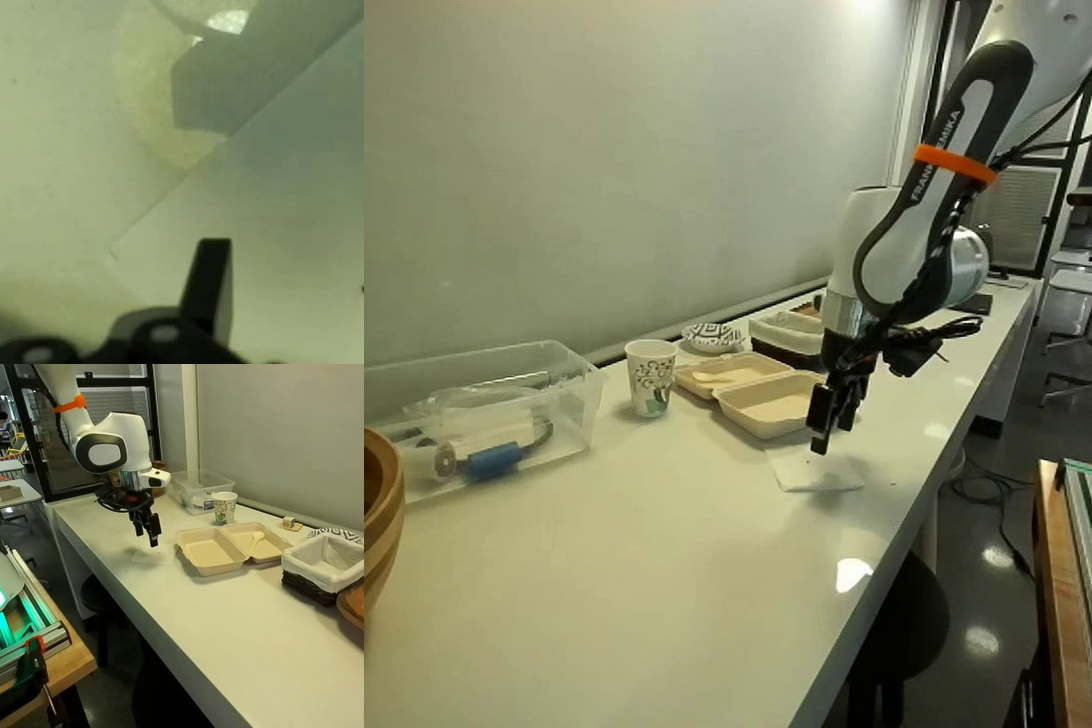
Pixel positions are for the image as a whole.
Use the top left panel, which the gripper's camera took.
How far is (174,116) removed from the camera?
0.644 ft

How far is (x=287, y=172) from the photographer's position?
7.74 inches

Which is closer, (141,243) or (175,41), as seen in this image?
(175,41)

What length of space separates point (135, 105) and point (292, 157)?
0.150 feet

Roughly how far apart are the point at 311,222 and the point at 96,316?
2.91 inches

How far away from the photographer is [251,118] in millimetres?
193

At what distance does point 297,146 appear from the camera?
19.3cm

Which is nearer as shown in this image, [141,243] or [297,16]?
[297,16]

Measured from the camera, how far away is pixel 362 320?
0.693ft

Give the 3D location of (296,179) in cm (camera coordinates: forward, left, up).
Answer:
(19.7, -3.3, 0.1)

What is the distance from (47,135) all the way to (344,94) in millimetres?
83

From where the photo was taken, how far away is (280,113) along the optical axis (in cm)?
19.0

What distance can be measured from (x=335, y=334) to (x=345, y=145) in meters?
0.062

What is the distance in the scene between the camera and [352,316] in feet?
0.693

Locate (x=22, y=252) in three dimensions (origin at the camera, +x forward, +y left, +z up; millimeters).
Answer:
(218, 47, -21)

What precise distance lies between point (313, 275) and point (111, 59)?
0.280 feet

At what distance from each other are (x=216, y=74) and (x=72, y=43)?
0.039 metres

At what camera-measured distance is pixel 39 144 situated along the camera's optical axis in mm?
205

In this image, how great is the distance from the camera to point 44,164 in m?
0.207

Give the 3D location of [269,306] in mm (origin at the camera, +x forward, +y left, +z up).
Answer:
(213, -27, -38)
